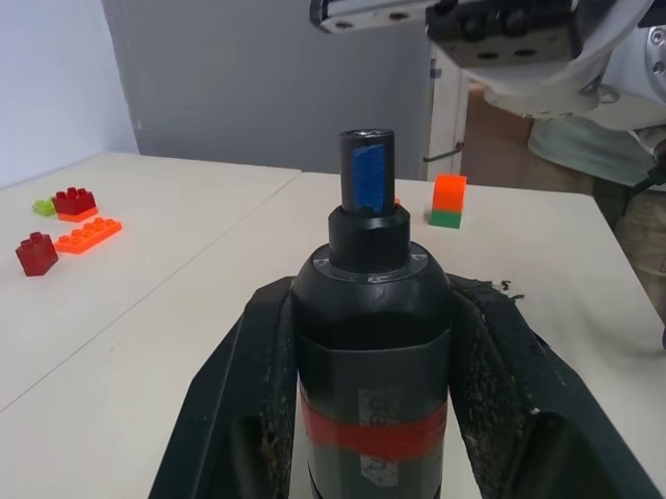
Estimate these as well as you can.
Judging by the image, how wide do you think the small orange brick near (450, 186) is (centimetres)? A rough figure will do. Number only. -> 3
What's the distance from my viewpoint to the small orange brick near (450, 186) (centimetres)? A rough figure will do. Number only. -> 45
